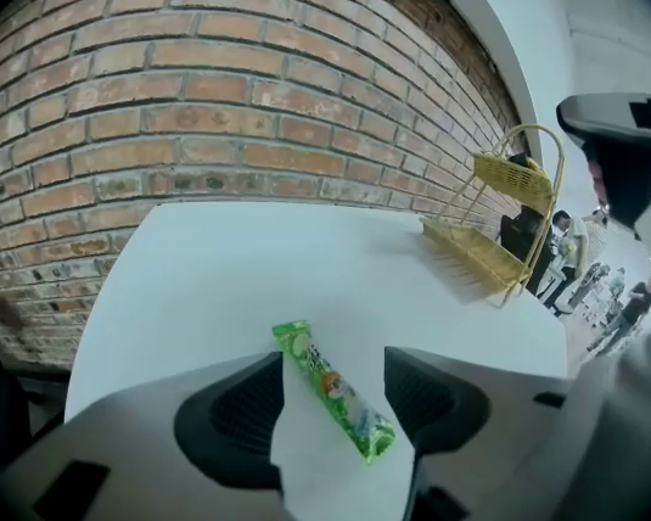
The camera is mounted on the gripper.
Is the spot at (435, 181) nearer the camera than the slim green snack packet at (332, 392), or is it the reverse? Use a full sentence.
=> Of the slim green snack packet at (332, 392) and the spot at (435, 181), the one nearer the lens is the slim green snack packet at (332, 392).
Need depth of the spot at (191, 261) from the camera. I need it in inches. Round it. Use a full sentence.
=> The spot at (191, 261) has a depth from the camera of 8 inches.
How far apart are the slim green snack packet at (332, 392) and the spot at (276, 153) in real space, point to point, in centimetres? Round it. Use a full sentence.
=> Measured in 3D, the distance from the slim green snack packet at (332, 392) to the spot at (276, 153) is 39 centimetres.
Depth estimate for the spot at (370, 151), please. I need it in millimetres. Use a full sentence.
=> Relative to the camera, the spot at (370, 151) sits at a depth of 414 millimetres.
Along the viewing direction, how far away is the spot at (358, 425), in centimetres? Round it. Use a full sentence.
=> The estimated depth of the spot at (358, 425) from the camera is 8 centimetres.
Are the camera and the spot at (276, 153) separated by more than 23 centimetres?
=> yes
